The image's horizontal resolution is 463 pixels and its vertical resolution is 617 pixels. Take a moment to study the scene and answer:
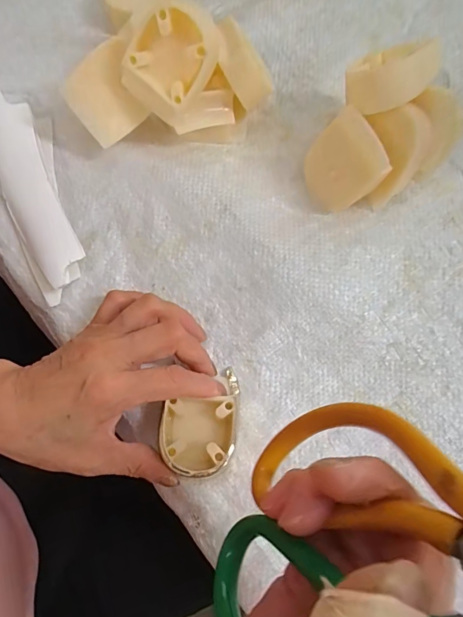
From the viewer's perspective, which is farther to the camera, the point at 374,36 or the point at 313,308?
the point at 374,36

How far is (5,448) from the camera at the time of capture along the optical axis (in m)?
0.202

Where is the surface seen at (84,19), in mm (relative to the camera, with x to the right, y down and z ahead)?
(-123, -239, 335)

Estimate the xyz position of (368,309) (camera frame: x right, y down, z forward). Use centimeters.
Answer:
(9.2, 0.1, 27.4)

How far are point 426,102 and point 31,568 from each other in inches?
16.66

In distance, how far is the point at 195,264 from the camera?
275mm

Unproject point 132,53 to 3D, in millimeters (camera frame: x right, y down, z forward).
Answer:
(-61, -154, 246)

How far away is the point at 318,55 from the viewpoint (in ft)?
1.081

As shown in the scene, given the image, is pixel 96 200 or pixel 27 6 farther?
pixel 27 6

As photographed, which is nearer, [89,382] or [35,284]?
[89,382]

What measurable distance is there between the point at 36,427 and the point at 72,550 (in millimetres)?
172

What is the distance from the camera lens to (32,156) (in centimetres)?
28.0

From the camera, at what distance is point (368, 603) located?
88 mm

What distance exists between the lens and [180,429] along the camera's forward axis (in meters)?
0.241

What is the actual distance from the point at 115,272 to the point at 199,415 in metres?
0.114

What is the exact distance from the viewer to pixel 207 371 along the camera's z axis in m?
0.242

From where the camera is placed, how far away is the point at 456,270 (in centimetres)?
28.7

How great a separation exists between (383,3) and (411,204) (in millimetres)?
186

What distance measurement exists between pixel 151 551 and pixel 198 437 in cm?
15.1

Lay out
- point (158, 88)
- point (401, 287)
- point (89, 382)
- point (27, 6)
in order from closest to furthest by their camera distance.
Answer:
point (89, 382) < point (158, 88) < point (401, 287) < point (27, 6)

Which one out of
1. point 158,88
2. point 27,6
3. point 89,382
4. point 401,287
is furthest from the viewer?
point 27,6

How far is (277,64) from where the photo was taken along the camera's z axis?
1.084 ft

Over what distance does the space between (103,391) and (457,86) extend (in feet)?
1.174
